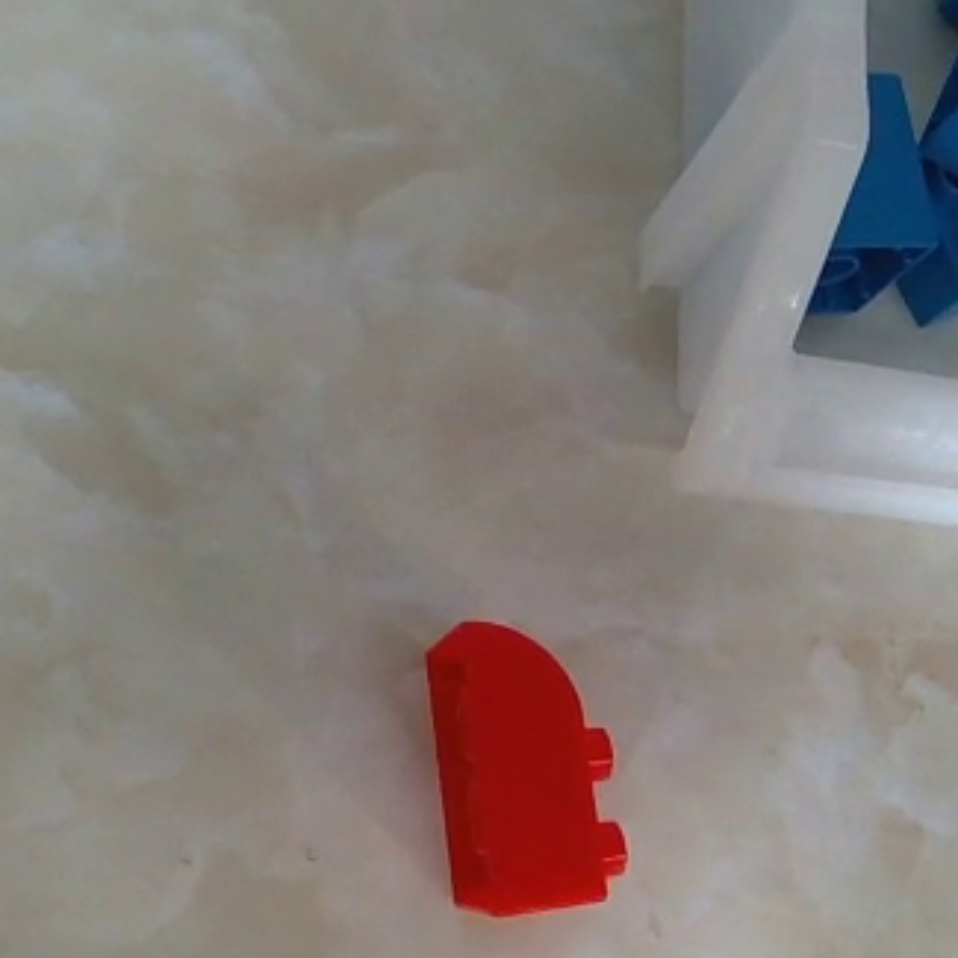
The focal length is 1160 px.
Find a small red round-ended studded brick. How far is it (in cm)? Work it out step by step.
Location: (517, 767)
Opposite edges: (511, 629), (544, 913)
Size in the image = sqrt((544 - 511)^2 + (913 - 629)^2) = 286 px
Physical size: about 4.6 cm
Distance = focal length * physical size / size in the image = 1160 * 4.6 / 286 = 18.7 cm
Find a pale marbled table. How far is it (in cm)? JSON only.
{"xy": [22, 449], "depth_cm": 21.1}
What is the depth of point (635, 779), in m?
0.225
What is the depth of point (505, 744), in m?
0.189
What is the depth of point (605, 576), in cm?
23.2
